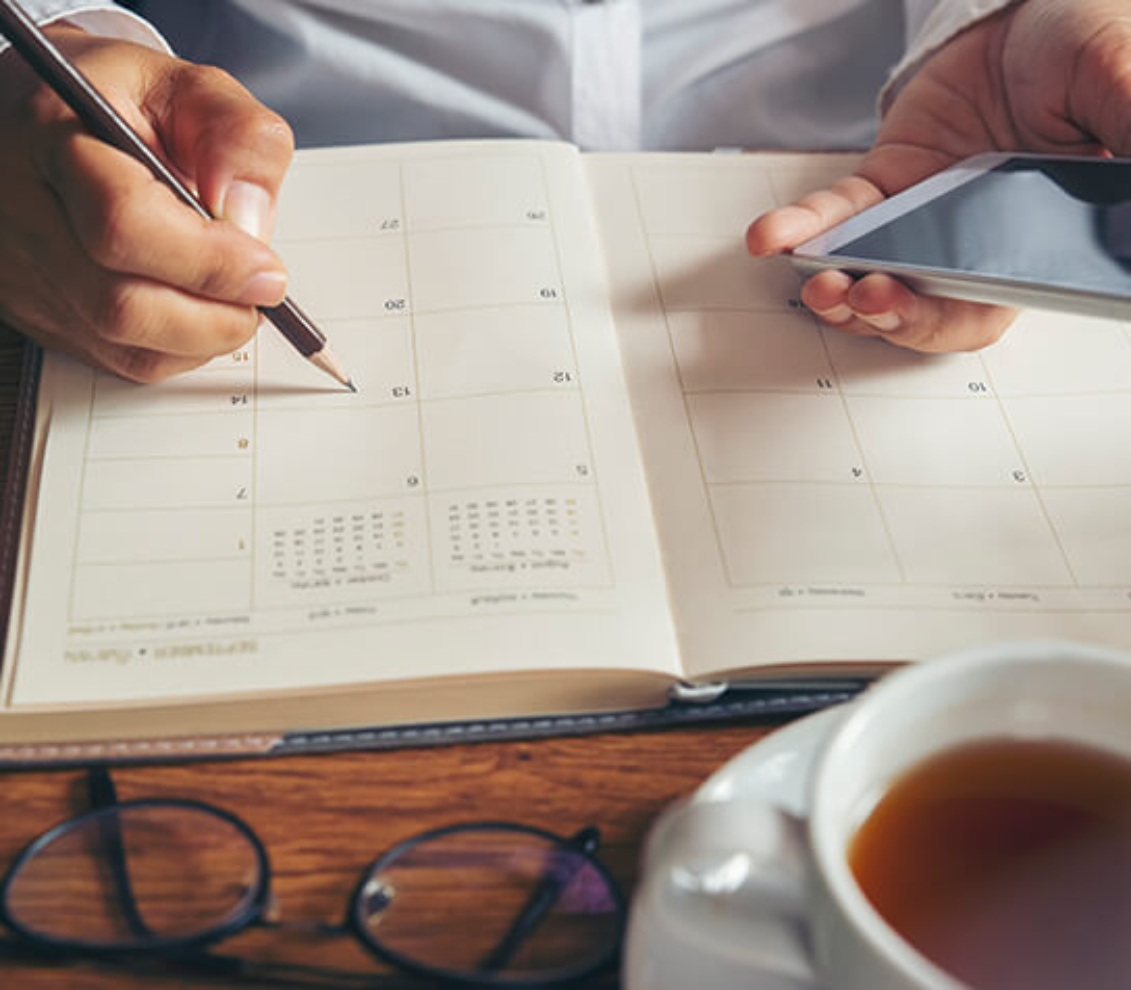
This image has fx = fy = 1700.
Side to side, the width of the eyeglass temple arm near [115, 847] is about 0.4 cm.
From the viewpoint of this photo, the eyeglass temple arm near [115, 847] is 32.2 cm away.
Along its longest axis, the eyeglass lens near [491, 905] measures 4.8 cm.
Judging by eye, the eyeglass lens near [491, 905] is 31.5 cm from the camera.
